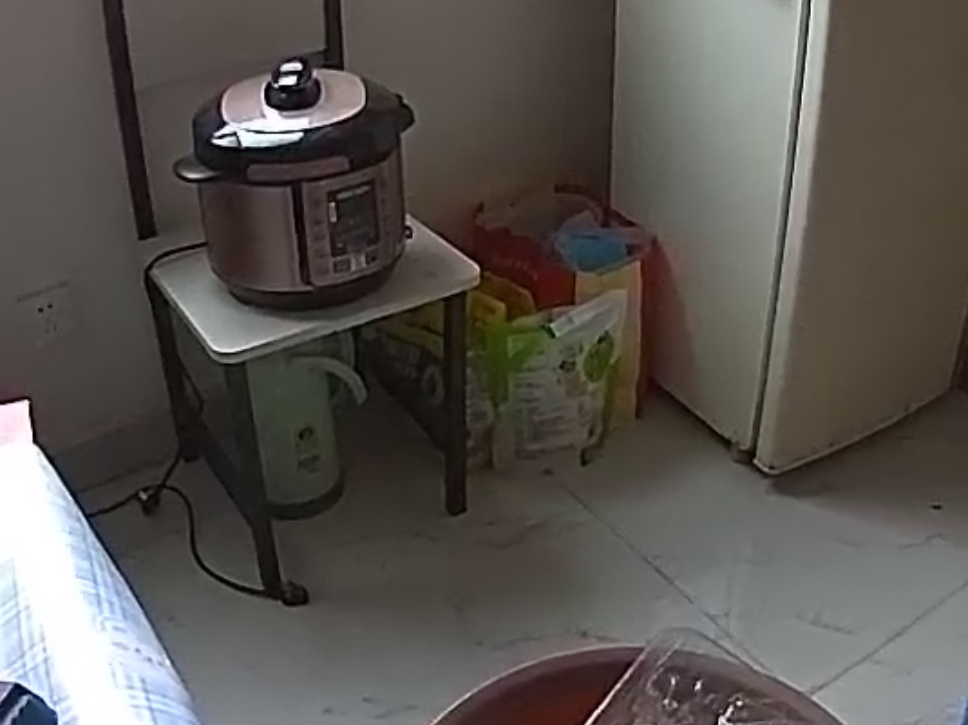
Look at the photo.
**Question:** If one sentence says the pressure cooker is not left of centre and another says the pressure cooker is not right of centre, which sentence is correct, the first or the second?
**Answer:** The second

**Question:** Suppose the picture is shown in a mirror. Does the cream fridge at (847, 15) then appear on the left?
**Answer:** Yes

